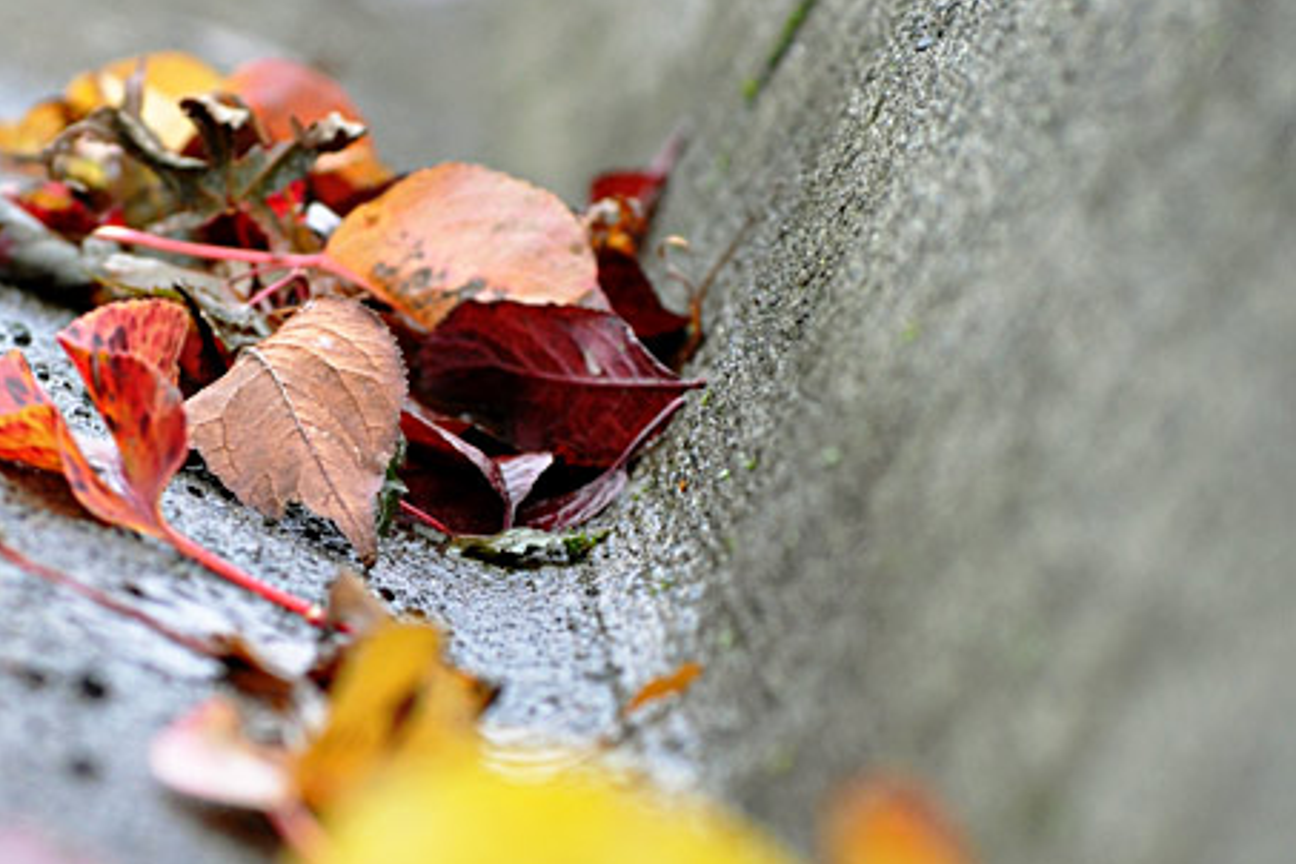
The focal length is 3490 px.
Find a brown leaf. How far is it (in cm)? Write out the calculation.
Pixel: (467, 241)
Edges: (333, 236), (590, 250)
Span in pixels = √((590 - 333)² + (250 - 236)²) = 257 px
Real span ≈ 4.9 cm
Distance from the camera = focal length · real span / span in pixels = 3490 · 4.9 / 257 = 66.5 cm
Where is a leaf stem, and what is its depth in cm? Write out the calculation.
Pixel: (241, 256)
Edges: (95, 230), (381, 287)
Span in pixels = √((381 - 95)² + (287 - 230)²) = 292 px
Real span ≈ 5.6 cm
Distance from the camera = focal length · real span / span in pixels = 3490 · 5.6 / 292 = 66.9 cm
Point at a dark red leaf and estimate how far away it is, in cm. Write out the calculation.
Pixel: (550, 379)
Edges: (421, 347), (676, 407)
Span in pixels = √((676 - 421)² + (407 - 347)²) = 262 px
Real span ≈ 5.0 cm
Distance from the camera = focal length · real span / span in pixels = 3490 · 5.0 / 262 = 66.6 cm
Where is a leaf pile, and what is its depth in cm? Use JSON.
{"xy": [307, 310], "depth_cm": 63.8}
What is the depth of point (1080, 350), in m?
0.517
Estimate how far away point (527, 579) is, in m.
0.648
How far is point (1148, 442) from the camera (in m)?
0.496
